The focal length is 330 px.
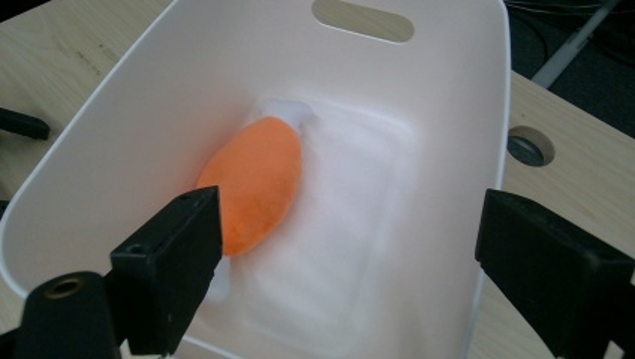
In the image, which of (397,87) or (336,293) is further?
(397,87)

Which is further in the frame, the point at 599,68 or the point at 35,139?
the point at 599,68

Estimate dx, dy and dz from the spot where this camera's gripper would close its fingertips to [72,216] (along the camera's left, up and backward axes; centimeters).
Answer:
(12.9, -0.9, -4.6)

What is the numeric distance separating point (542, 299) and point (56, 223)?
0.189 meters

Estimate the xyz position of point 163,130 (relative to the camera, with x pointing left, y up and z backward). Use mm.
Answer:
(100, 33, -213)

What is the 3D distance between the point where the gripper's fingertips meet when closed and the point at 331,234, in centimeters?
16.9

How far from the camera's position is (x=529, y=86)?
365 mm

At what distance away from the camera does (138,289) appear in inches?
2.52

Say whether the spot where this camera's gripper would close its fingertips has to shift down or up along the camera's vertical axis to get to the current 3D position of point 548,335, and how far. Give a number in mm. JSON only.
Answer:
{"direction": "down", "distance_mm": 26}

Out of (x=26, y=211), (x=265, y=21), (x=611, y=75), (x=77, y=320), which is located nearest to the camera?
(x=77, y=320)

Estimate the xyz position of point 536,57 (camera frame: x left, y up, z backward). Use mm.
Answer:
(-949, 529, -1385)

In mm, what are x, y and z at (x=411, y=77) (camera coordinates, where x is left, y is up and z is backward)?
(-84, 92, -287)

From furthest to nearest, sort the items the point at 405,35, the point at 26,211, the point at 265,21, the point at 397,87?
the point at 405,35, the point at 397,87, the point at 265,21, the point at 26,211

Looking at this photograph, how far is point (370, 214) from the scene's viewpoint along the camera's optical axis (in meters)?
0.285

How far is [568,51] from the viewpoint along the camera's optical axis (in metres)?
1.323

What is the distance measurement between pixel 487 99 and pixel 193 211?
176 mm

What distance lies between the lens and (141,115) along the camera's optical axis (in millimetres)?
190

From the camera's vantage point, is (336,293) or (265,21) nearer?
(336,293)

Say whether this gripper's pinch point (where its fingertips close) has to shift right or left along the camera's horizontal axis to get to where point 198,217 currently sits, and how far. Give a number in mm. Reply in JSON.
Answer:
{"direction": "left", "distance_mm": 38}

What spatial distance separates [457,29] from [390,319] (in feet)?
0.715

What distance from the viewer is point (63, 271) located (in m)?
0.148

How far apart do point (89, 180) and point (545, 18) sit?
1.933m

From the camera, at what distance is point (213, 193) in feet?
0.298

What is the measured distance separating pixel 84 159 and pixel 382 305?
217 millimetres

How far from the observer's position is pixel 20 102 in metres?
0.343

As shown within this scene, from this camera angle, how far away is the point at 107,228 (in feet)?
0.590

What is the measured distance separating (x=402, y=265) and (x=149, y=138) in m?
0.205
